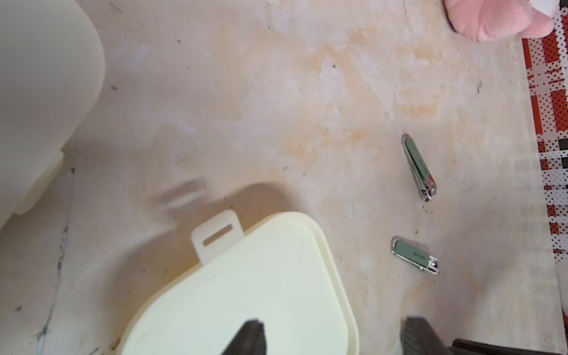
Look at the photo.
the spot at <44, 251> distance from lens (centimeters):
13.3
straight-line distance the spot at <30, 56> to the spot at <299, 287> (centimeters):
15.0
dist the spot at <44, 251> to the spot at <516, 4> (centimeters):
35.4
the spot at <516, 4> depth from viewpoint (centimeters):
25.7
